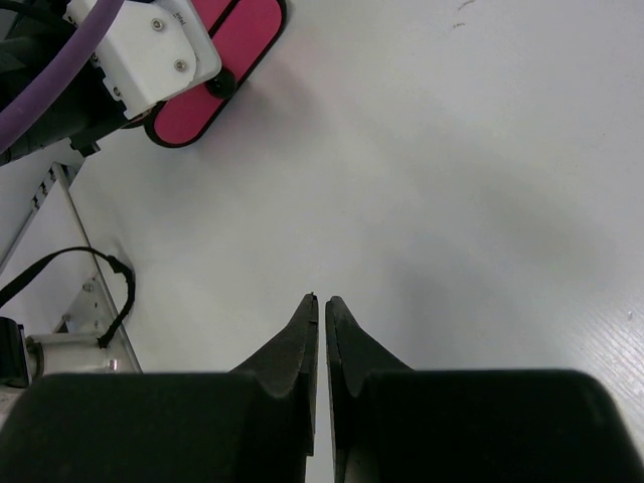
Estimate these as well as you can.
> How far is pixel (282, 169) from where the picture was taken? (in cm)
roughly 37.3 cm
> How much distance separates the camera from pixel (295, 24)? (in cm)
roughly 38.7 cm
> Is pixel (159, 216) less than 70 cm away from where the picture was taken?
yes
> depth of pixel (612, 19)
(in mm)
roughly 245 mm
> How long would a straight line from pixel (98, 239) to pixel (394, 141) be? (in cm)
roughly 43.3 cm
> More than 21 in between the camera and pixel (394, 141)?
no
